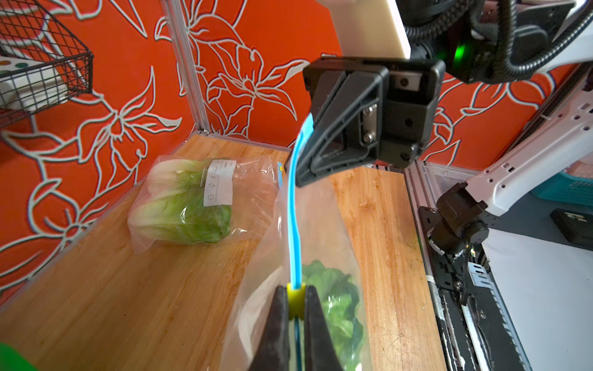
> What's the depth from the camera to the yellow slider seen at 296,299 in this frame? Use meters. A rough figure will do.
0.09 m.
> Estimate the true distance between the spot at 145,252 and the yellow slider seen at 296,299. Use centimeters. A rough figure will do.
46 cm.
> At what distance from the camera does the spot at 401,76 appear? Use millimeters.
151 mm.
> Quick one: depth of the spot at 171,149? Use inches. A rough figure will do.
27 in.
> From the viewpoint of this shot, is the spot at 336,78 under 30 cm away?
Yes.
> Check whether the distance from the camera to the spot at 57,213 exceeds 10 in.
Yes.
